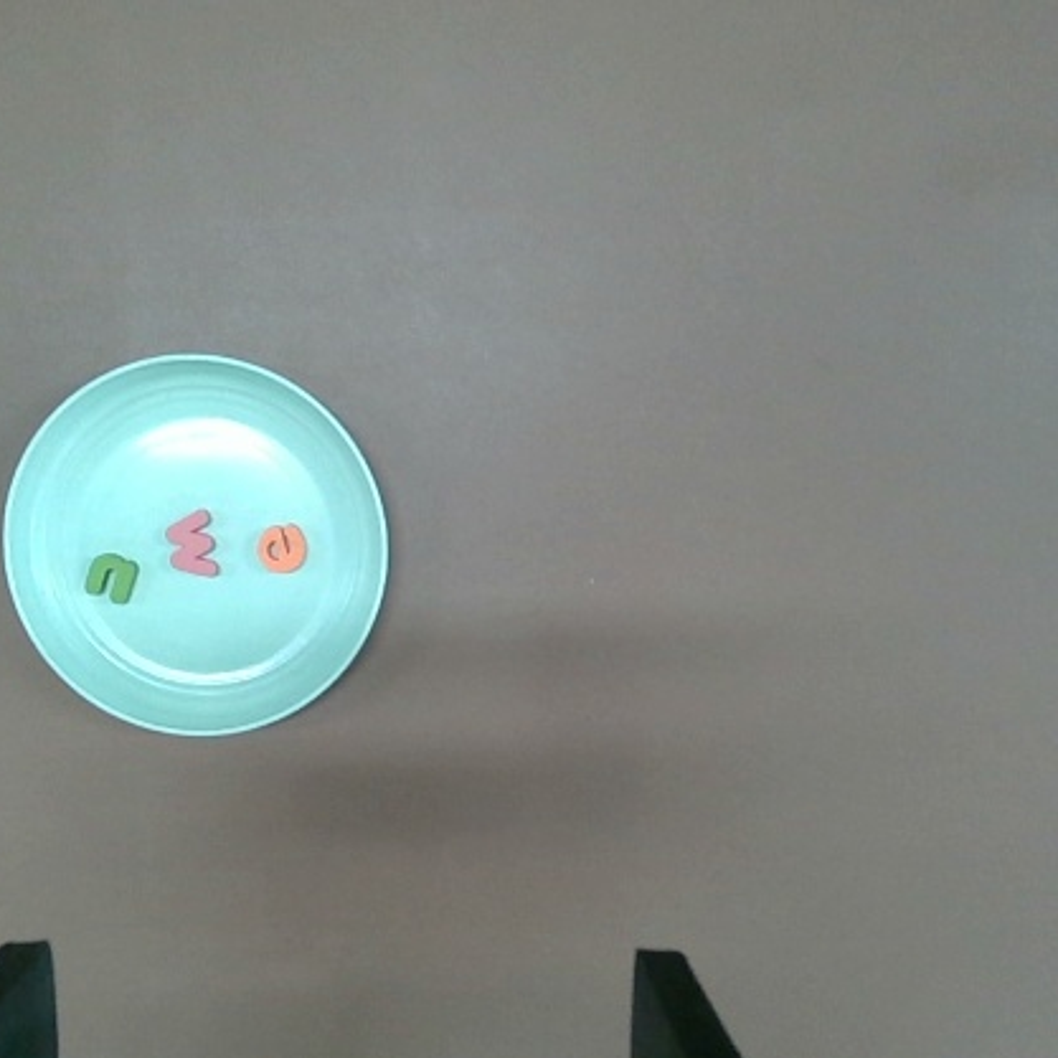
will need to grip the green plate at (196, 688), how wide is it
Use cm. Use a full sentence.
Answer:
The green plate at (196, 688) is approximately 20.0 cm in width.
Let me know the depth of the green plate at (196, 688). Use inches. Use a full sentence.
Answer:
From the viewpoint of this photo, the green plate at (196, 688) is 21.0 in away.
